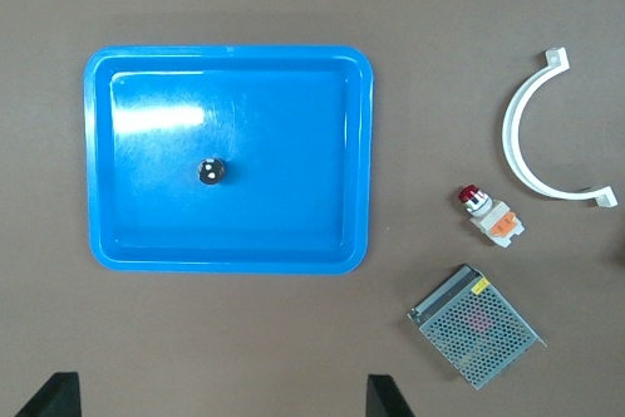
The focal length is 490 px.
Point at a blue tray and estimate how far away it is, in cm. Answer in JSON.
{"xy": [281, 114], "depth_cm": 58.7}
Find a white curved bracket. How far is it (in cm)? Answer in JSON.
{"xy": [605, 199], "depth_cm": 56.8}
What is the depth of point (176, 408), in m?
0.642
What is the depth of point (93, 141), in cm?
57.2
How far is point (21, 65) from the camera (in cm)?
58.6
